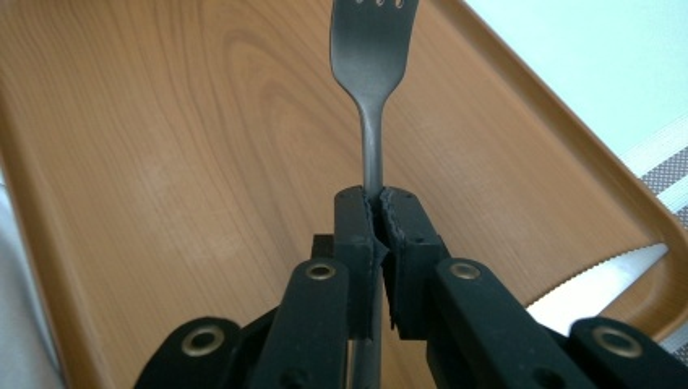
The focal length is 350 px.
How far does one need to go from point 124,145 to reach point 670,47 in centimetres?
32.1

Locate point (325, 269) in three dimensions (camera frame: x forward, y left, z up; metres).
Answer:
(0.072, 0.004, -0.015)

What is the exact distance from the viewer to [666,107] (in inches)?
7.62

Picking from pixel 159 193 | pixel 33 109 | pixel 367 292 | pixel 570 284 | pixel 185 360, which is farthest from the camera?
pixel 33 109

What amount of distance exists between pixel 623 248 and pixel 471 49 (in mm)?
132

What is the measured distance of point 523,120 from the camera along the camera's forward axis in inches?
7.48

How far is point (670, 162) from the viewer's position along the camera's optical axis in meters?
0.183

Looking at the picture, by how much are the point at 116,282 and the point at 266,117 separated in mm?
114

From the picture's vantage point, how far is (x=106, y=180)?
191mm

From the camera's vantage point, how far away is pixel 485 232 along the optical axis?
0.171m

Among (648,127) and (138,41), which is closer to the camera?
(648,127)

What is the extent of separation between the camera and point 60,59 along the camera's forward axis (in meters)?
0.219

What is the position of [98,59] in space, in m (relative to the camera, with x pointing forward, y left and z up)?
(0.218, 0.153, 0.084)

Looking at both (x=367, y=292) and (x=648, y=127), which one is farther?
(x=648, y=127)

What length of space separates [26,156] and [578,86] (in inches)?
12.44

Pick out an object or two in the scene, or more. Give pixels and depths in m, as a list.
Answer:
- tray (179,162): 0.192 m
- serrated knife (601,284): 0.157 m

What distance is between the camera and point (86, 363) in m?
0.159

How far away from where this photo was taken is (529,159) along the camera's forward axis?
182 mm
